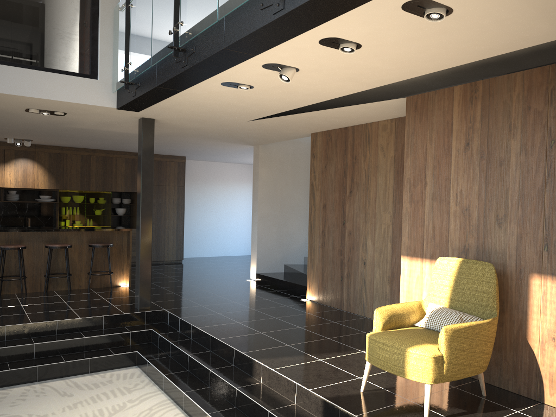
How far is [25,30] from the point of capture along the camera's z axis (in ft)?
80.0

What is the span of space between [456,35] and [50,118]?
5.85 meters

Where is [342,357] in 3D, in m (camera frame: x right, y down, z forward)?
(0.66, 1.44, 4.88)

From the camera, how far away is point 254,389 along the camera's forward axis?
4432 mm

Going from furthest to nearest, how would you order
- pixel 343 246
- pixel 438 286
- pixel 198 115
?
pixel 343 246, pixel 198 115, pixel 438 286

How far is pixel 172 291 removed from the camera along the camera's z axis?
824 centimetres

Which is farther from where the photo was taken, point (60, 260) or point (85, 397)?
point (60, 260)

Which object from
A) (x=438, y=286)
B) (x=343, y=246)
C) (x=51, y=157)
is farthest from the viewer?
(x=51, y=157)

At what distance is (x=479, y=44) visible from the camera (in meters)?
3.40

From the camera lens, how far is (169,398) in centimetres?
509

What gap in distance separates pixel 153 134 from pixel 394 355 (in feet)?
15.3

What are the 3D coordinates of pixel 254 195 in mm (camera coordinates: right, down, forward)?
(-462, -399, 9645)

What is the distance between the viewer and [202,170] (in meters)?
13.5

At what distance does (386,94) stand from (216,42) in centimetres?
327

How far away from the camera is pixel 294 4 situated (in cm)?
283

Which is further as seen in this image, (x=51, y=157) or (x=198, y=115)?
(x=51, y=157)

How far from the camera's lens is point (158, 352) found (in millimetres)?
6017

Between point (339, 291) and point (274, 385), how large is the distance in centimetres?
292

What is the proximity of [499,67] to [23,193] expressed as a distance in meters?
10.1

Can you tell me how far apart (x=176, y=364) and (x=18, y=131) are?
5416mm

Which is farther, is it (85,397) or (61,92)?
(61,92)

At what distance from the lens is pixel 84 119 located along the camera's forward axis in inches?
275

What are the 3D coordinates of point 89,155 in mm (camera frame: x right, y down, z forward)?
(-4296, -1356, 10962)
